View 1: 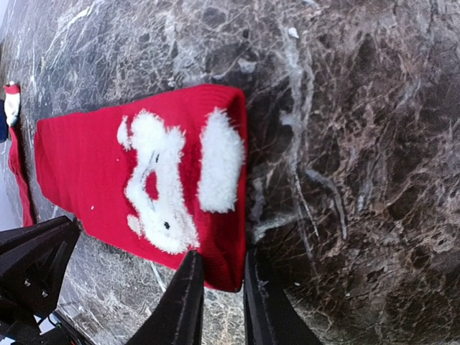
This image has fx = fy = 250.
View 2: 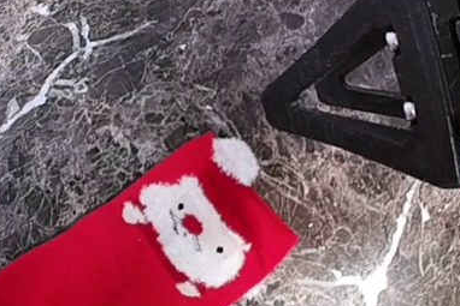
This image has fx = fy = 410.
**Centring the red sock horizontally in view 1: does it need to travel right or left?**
right

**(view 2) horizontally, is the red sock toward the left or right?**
left

